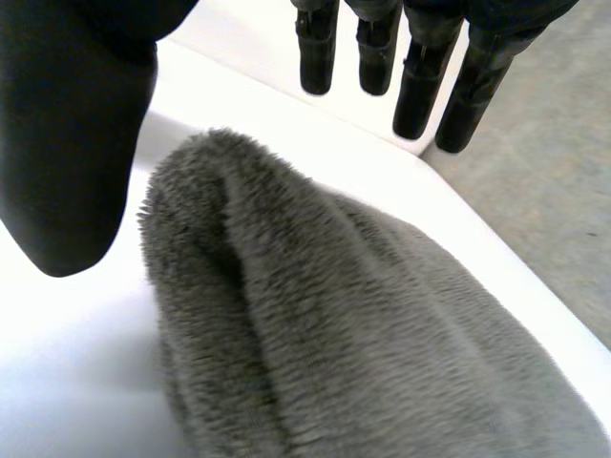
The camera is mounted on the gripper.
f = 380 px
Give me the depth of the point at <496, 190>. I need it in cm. In this image, the depth of the point at <496, 190> is roughly 69.5 cm.
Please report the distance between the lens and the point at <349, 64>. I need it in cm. Along the camera's viewing axis, the point at <349, 64> is 64.4 cm out.
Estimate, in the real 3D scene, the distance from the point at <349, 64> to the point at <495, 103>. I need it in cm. The point at <495, 103> lies at a distance from the point at <349, 64> of about 31.1 cm.
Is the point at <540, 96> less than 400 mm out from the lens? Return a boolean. False
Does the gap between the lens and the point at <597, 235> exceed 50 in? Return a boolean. False
